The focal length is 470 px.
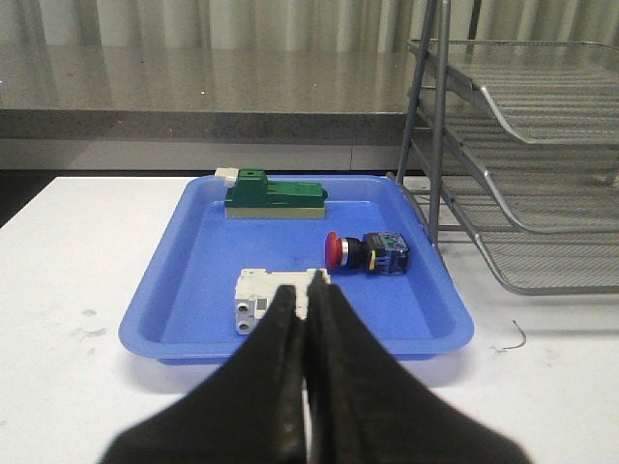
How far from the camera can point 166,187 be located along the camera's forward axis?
0.648 meters

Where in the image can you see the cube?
(266,299)

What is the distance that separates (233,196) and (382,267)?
7.84 inches

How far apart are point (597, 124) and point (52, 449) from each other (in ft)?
1.519

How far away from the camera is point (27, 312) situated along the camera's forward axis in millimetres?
401

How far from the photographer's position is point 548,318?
0.410 metres

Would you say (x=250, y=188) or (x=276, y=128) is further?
(x=276, y=128)

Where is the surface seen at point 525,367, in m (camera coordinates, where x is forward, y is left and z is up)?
(0.357, -0.161, -0.117)

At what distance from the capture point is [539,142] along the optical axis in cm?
35.7

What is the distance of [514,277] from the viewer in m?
0.458

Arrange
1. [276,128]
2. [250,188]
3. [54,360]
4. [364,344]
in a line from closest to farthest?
[364,344] → [54,360] → [250,188] → [276,128]

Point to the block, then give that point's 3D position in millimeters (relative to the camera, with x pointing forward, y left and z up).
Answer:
(273, 193), at (553, 43, 20)

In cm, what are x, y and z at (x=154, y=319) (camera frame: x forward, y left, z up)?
(37.1, 12.2, -8.5)

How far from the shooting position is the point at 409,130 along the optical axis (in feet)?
1.913

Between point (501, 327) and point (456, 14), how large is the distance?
103.6 cm

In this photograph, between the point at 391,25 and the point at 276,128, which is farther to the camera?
the point at 391,25

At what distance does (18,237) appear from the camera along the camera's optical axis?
51.5 centimetres

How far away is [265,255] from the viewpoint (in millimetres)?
487

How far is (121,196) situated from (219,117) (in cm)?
16.6
